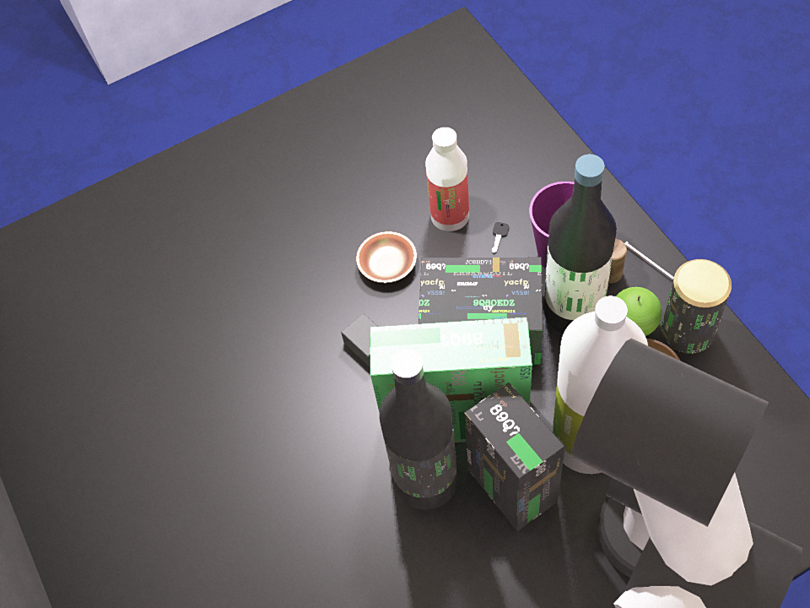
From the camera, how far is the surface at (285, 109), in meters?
1.59 metres.

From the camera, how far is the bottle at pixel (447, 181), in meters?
1.36 metres.

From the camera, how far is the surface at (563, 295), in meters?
1.28 metres.

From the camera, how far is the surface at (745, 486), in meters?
1.24 metres.

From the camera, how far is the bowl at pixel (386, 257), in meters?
1.44 metres.

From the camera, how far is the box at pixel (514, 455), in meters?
1.11 metres.

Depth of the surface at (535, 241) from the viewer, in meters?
1.38 metres.

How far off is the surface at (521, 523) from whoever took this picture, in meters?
1.22 metres.

